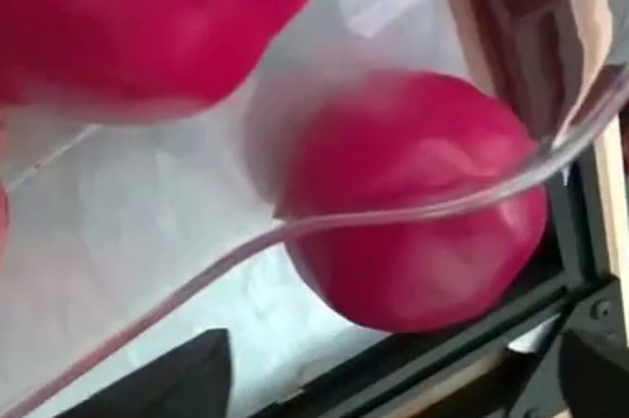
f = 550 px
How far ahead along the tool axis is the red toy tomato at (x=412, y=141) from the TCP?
Estimated 26 millimeters.
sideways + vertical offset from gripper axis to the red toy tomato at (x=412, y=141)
Shift 4 millimeters to the right and 39 millimeters up.
